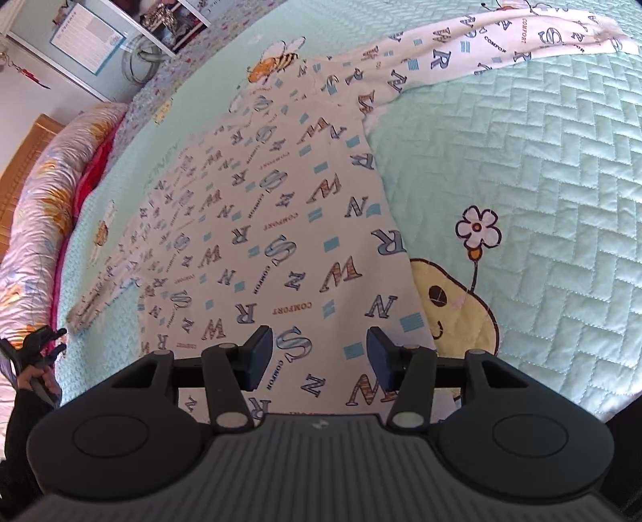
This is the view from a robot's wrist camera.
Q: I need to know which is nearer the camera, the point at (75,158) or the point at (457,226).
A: The point at (457,226).
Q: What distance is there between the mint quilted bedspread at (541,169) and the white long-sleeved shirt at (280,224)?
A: Approx. 21.5 centimeters.
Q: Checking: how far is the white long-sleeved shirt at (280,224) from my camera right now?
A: Approx. 26.1 centimeters.
